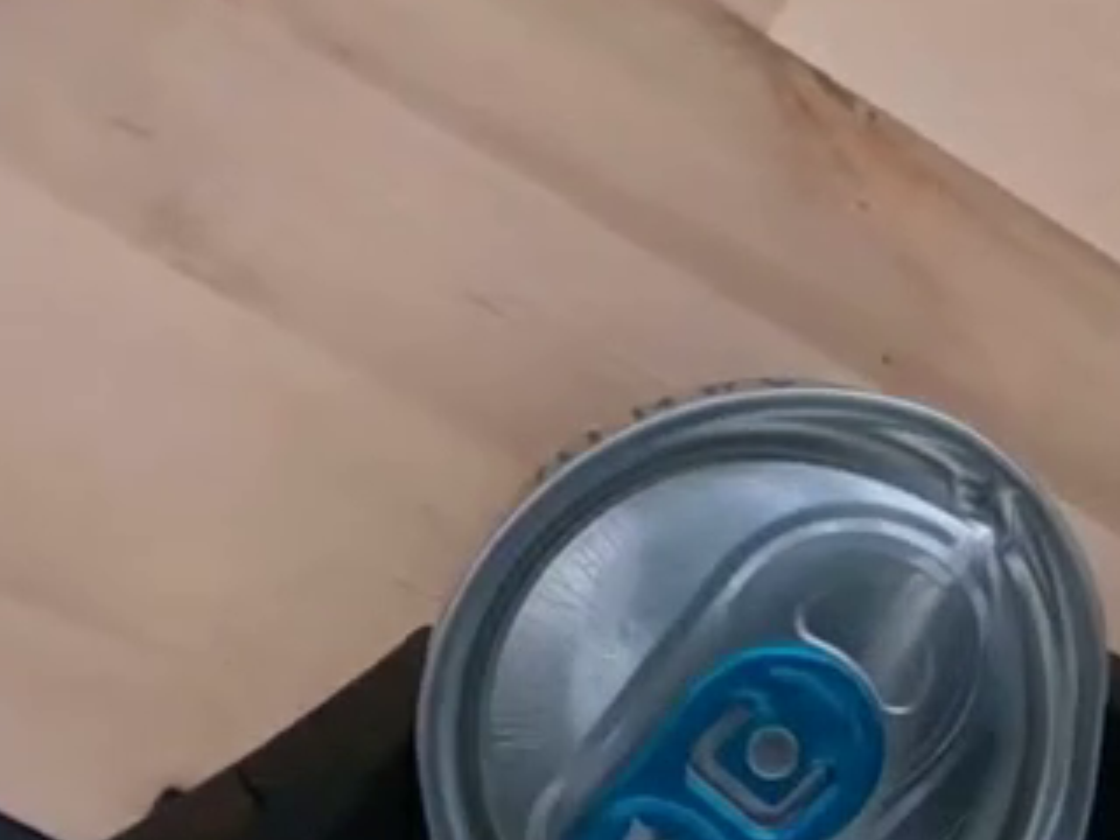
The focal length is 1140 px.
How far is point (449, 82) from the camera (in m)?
0.207
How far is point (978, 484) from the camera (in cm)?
8.0
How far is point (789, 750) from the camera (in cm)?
7.9
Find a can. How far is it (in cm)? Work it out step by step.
Location: (771, 659)
Opposite edges: (418, 735), (1097, 735)
Apparent span = 1097 - 418 = 679 px
Real span ≈ 4.9 cm
Depth = focal length * real span / apparent span = 1140 * 4.9 / 679 = 8.2 cm
